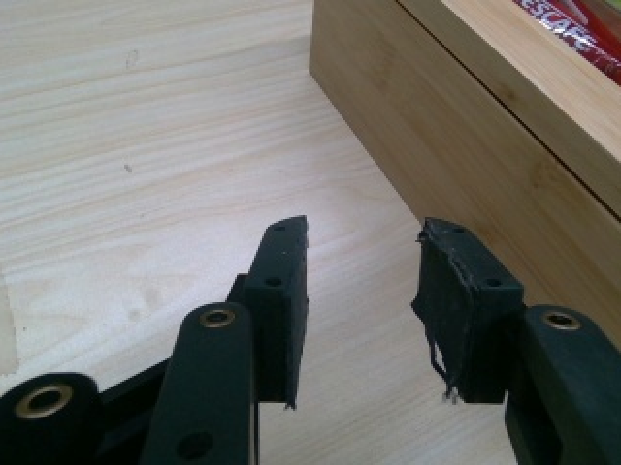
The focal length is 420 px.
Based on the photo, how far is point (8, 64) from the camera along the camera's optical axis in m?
0.230

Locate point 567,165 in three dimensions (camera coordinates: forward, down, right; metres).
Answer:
(0.112, -0.018, 0.071)

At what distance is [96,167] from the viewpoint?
7.73 inches

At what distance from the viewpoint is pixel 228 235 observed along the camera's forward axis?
18.1 cm

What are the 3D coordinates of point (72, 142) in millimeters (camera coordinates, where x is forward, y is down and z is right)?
(204, -43, -112)

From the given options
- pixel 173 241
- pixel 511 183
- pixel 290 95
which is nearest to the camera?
pixel 511 183

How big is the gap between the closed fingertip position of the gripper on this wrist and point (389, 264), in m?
0.067

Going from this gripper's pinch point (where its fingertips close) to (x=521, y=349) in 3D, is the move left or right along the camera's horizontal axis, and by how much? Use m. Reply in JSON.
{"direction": "right", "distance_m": 0.022}

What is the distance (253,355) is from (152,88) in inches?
7.95

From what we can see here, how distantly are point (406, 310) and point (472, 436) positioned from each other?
5.0 centimetres

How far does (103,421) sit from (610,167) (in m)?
0.119

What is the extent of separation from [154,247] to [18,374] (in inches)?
2.46

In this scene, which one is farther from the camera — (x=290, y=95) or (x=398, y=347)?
(x=290, y=95)

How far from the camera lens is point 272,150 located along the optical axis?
20.8 centimetres

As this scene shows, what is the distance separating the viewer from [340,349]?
15.7 cm

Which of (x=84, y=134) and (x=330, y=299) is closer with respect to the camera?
(x=330, y=299)

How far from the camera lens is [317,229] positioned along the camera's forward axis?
18.5cm

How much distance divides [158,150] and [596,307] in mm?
188

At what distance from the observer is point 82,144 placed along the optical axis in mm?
203

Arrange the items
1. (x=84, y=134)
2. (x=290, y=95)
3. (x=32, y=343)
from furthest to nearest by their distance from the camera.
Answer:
(x=290, y=95) → (x=84, y=134) → (x=32, y=343)

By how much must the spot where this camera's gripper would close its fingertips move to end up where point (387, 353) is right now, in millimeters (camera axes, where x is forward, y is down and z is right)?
(44, 38, 14)

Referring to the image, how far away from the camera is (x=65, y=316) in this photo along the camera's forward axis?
6.25 inches

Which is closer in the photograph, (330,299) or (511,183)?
(511,183)

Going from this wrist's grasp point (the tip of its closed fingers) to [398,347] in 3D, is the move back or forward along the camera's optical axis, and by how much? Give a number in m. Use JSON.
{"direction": "forward", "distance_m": 0.046}

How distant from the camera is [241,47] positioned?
0.250m

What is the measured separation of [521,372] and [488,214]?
3.30 inches

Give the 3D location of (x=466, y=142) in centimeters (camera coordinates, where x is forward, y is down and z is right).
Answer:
(14.4, -3.1, 5.4)
